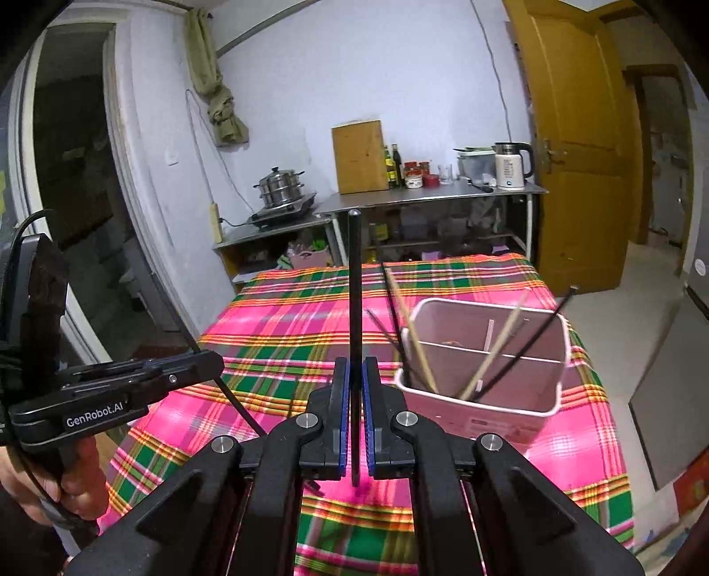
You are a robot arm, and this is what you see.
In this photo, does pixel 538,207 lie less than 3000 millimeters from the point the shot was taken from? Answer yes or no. yes
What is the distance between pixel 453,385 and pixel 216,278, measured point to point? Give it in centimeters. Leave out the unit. 154.2
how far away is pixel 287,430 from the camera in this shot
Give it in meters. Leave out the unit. 0.074
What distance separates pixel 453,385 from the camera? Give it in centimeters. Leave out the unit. 24.4
